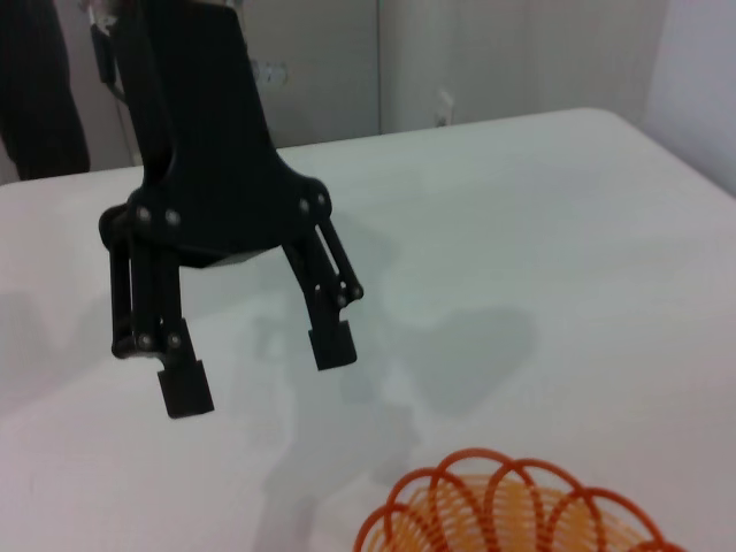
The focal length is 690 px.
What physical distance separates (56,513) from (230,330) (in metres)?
0.149

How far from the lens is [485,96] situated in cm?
115.6

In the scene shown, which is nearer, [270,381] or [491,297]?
[270,381]

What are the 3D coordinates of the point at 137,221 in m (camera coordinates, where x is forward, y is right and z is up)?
(0.218, -0.074, 0.018)

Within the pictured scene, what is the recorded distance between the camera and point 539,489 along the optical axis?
291mm

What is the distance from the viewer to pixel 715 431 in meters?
0.387

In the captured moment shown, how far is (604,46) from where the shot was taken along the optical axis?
2.531 ft

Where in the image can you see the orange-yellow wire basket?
(506, 506)

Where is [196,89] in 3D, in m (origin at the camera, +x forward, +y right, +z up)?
(0.230, -0.059, 0.062)

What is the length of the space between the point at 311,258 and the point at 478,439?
0.165m

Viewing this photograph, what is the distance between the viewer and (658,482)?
1.181ft

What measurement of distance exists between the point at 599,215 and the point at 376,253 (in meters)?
0.188

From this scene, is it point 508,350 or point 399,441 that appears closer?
point 399,441

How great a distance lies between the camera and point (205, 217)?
231 mm

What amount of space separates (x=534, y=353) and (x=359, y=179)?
0.250 meters

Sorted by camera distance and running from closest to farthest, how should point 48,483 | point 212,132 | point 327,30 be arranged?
point 212,132 → point 48,483 → point 327,30

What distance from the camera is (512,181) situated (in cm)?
61.3

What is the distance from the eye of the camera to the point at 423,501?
288 millimetres
